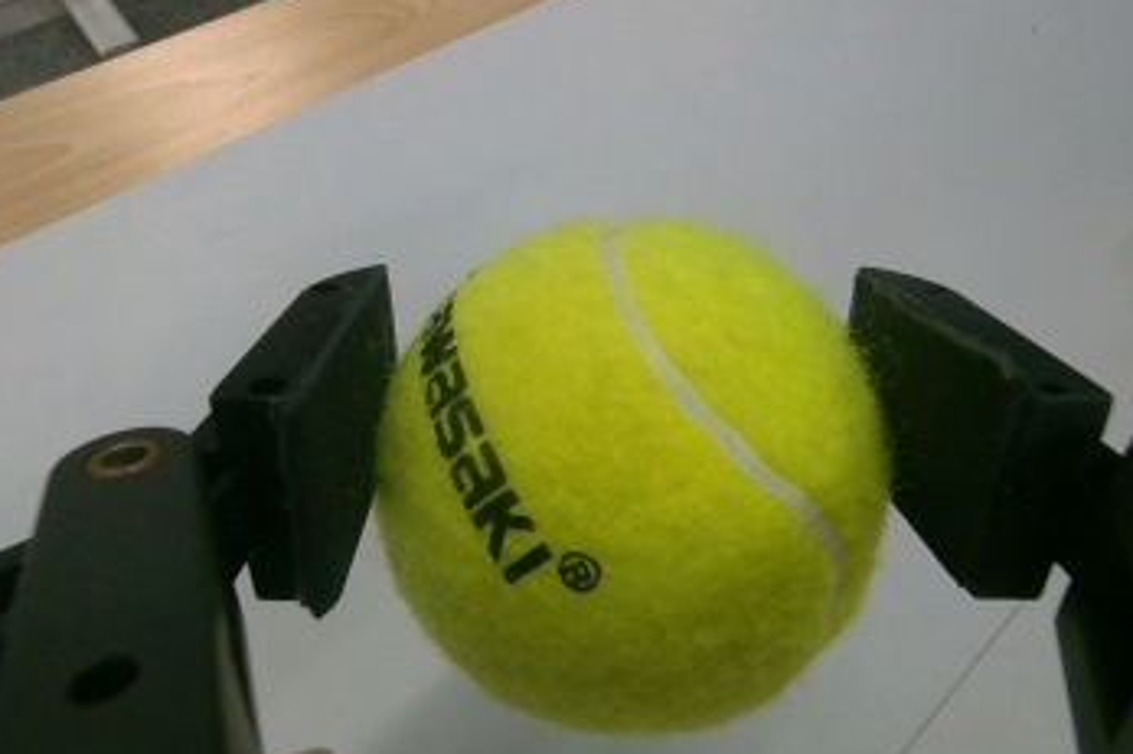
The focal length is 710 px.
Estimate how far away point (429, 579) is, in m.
0.089
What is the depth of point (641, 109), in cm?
29.6
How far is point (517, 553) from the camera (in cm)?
8.1
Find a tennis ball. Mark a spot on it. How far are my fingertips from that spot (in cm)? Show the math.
Where the fingertips would meet: pixel (605, 348), depth ≈ 10.8 cm
Tennis ball: pixel (635, 455), depth ≈ 7.8 cm
Forward = object depth − fingertip depth = 7.8 − 10.8 = -3.0 cm
Right of the fingertips ≈ 0.2 cm
Down from the fingertips ≈ 1.3 cm
Distance = √(forward² + right² + down²) = √((-3.0)² + 0.2² + 1.3²) = 3.3 cm
